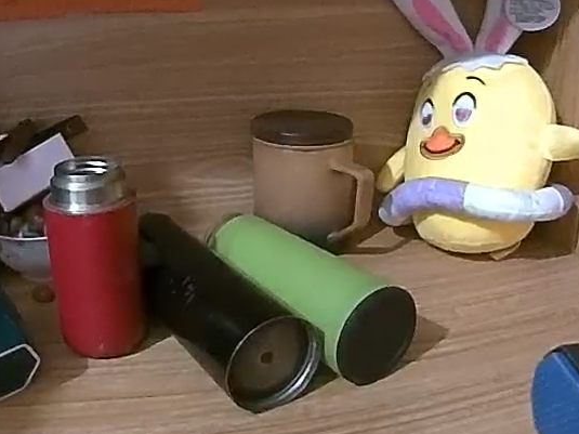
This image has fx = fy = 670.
> Which way, left or right in the image, would the red metal cup seen at (92, 207) be shoved if the green tumbler seen at (363, 314) were pushed straight into it? Format: JSON
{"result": "left"}
> To slip past the red metal cup seen at (92, 207) without contact, should the gripper travel along the right or left part of the frame? Format: JSON
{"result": "right"}
> After a 90-degree clockwise rotation of the image, is the black tumbler seen at (260, 353) positioned above or below the green tumbler seen at (363, 314)? Format: JSON
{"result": "above"}
> Sweeping a ruler's edge top-to-bottom across the picture, which object does it meet first, the black tumbler seen at (260, 353) or the red metal cup seen at (92, 207)? Format: JSON
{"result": "the red metal cup"}
